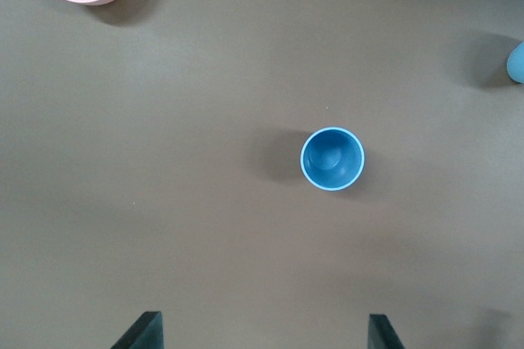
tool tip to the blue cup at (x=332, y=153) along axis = 37.5 cm
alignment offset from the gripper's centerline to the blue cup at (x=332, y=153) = right 7.6 cm and up 8.0 cm
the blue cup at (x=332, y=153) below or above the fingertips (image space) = above
